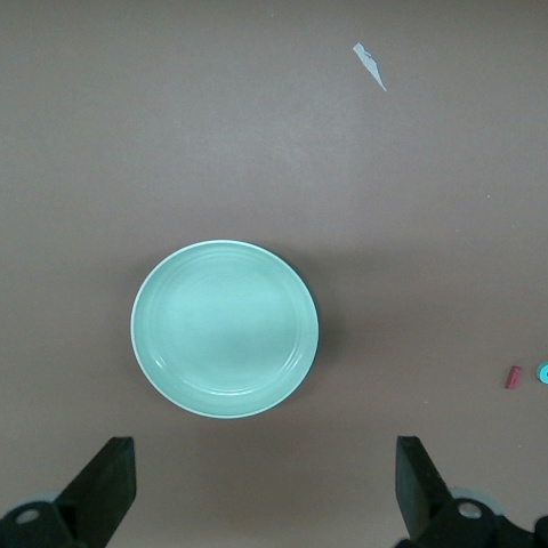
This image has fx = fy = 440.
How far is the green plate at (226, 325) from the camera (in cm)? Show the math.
Actual size ≈ 19.7 cm
Edge pixels: (131, 328), (317, 328)
Size in pixels = 317 - 131 = 186 px
Depth = focal length × actual size / size in pixels = 440 × 19.7 / 186 = 46.6 cm
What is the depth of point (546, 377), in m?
0.51
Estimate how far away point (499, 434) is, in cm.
53.1
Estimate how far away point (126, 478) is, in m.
0.14
